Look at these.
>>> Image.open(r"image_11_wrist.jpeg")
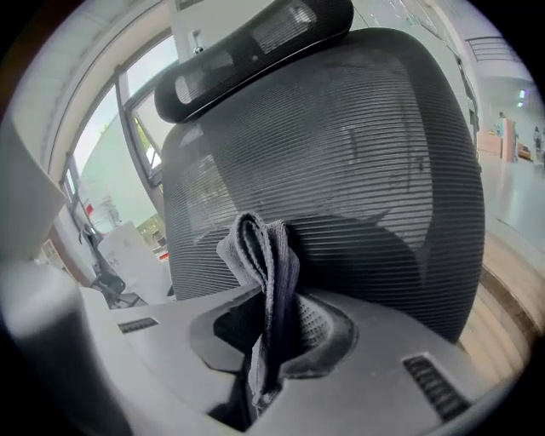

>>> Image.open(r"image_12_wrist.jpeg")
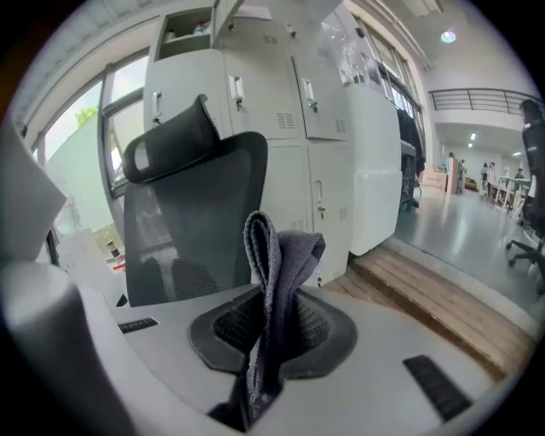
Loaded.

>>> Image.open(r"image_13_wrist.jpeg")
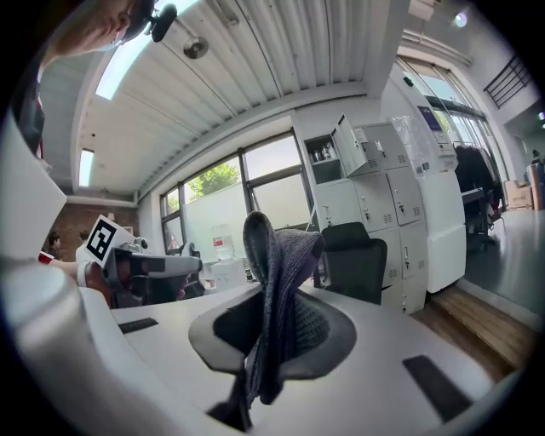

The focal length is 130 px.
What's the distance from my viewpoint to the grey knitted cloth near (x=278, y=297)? 7.8 centimeters
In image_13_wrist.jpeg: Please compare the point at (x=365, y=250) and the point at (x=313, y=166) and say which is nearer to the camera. the point at (x=365, y=250)
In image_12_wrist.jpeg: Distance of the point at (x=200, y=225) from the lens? 28.5 centimeters
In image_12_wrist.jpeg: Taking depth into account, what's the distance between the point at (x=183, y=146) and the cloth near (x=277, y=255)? 33.3 centimeters
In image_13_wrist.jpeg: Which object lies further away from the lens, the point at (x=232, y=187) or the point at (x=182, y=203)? the point at (x=182, y=203)
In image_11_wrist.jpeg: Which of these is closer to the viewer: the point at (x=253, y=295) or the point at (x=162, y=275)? the point at (x=253, y=295)
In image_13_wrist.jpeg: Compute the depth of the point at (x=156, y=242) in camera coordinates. 251.7 centimeters
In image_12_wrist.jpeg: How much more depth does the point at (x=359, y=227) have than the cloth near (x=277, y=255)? 62.5 centimeters
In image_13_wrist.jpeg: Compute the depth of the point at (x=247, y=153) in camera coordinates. 213.1 centimeters
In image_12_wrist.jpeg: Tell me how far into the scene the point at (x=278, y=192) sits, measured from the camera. 50.9 centimeters
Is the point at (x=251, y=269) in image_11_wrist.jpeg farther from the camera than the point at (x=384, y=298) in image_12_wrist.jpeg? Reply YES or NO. NO
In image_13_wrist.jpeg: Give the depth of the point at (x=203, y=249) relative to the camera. 233.6 centimeters
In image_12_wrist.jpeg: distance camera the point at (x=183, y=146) 24.3 centimeters
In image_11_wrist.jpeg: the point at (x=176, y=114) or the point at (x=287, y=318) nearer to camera the point at (x=287, y=318)
